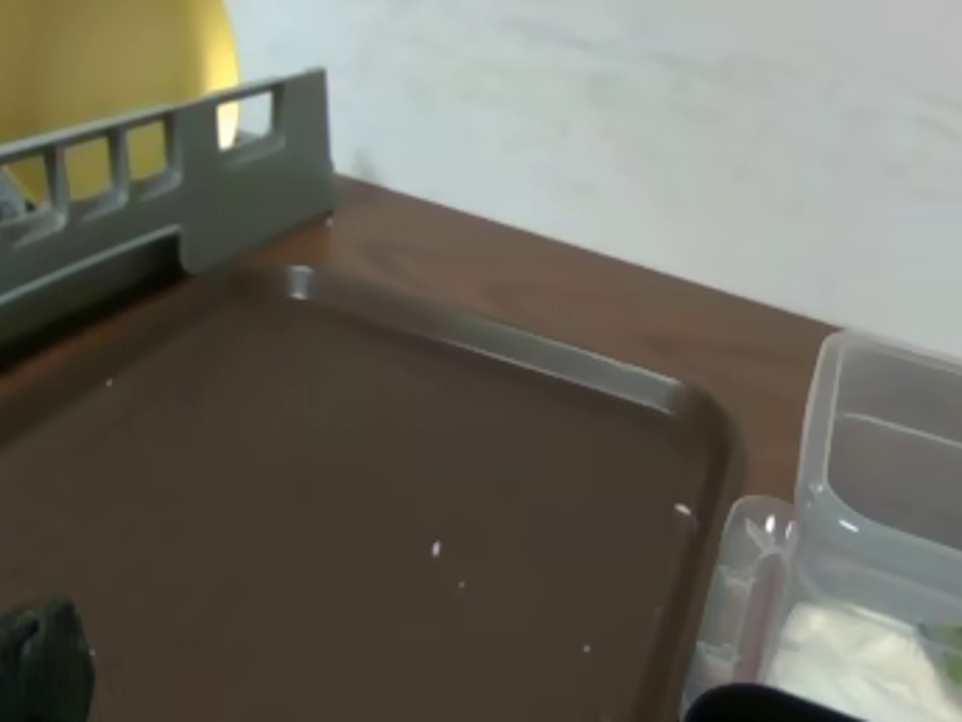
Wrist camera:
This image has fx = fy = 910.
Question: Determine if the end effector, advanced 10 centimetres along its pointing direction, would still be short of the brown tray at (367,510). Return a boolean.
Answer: true

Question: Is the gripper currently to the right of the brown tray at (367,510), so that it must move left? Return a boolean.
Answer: true

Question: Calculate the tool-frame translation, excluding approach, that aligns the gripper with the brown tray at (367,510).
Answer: 6.6 centimetres to the left and 14.5 centimetres down

